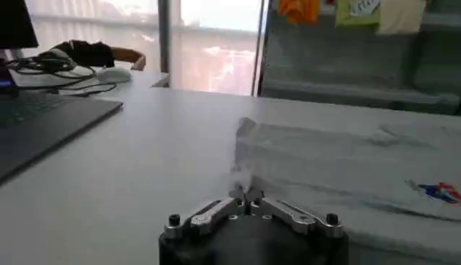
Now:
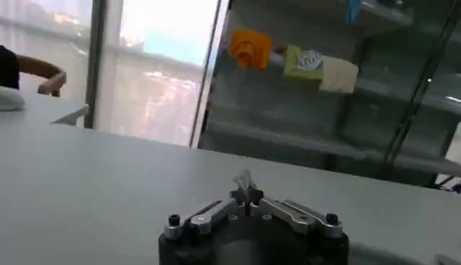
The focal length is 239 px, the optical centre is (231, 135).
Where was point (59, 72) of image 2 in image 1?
[140, 55]
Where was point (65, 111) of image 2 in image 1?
[156, 79]
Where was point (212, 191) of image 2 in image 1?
[265, 118]
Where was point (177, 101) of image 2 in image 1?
[236, 72]
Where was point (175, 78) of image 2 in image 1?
[232, 49]
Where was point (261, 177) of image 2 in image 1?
[307, 111]
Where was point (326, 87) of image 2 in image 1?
[385, 30]
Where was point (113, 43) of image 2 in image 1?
[177, 23]
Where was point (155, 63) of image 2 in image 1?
[214, 37]
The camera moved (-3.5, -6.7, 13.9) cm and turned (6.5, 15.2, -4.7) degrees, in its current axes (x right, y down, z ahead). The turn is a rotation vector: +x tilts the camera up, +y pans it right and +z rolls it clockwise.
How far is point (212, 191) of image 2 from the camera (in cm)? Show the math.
In image 1: (265, 118)
Lens distortion: small
Corrected for the turn = (265, 118) rotated by (-6.5, -15.2, 4.7) degrees = (201, 146)
Disparity in y = 146 - 191 = -45 px
Pixels from centre = 146 - 135 = 11 px
Depth = (focal length × move down - pixels from centre × move ahead) / disparity = (239 × (-6.7) - 11 × 13.9) / (-45) = (-1601.3 - 152.9) / (-45) = -1754.2 / (-45) = 39.0 cm
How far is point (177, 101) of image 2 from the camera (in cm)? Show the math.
In image 1: (236, 72)
Lens distortion: small
Corrected for the turn = (236, 72) rotated by (-6.5, -15.2, 4.7) degrees = (176, 97)
Disparity in y = 97 - 101 = -4 px, too small to triangulate
Depth ≈ 162.8 cm
